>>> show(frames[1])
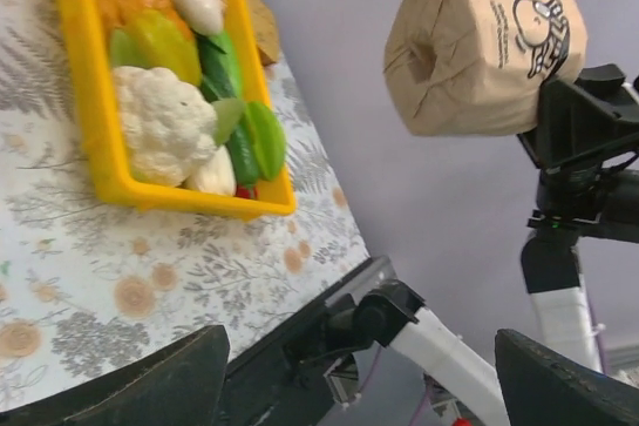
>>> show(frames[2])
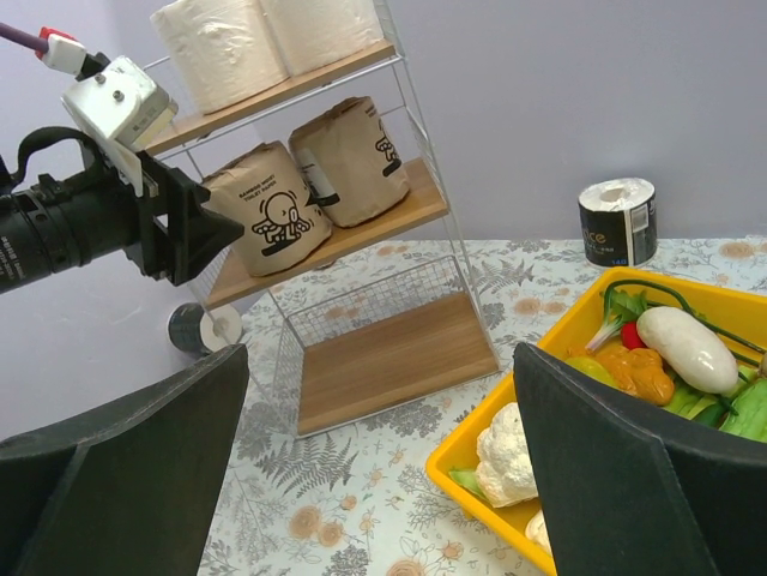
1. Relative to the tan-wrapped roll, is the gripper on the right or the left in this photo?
Right.
